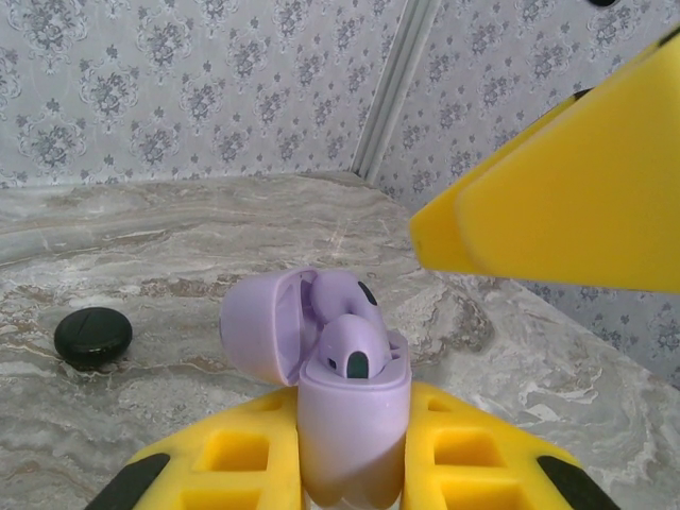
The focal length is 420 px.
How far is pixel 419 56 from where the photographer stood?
757 millimetres

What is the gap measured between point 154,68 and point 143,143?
95mm

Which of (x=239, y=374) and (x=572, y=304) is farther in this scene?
(x=572, y=304)

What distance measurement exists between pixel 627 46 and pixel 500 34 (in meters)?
0.180

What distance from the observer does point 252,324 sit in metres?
0.065

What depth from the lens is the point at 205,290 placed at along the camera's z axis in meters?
0.402

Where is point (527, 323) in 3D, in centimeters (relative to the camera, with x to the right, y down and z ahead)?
(24.6, 8.9, 53.8)

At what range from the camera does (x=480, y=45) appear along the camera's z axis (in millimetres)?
679

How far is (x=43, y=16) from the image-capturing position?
15.81 inches

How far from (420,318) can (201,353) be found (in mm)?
247

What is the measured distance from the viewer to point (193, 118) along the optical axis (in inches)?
22.36

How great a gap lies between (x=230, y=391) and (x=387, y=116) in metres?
0.646

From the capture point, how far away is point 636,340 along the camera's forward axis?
60.0 cm

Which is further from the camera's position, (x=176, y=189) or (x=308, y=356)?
(x=176, y=189)

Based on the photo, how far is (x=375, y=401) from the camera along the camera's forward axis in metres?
0.061

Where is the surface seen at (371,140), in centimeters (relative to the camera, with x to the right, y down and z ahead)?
(6.7, -23.0, 83.8)

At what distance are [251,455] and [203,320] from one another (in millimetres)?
321

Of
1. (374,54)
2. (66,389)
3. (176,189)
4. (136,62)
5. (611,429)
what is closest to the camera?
(66,389)

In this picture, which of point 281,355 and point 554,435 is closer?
point 281,355

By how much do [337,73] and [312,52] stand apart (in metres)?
0.071

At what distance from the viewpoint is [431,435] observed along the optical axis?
0.214 ft

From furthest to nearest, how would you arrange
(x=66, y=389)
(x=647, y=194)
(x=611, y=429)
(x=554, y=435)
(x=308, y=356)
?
(x=611, y=429)
(x=554, y=435)
(x=66, y=389)
(x=308, y=356)
(x=647, y=194)

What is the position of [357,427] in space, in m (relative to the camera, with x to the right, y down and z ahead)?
(0.003, 0.026, 0.062)
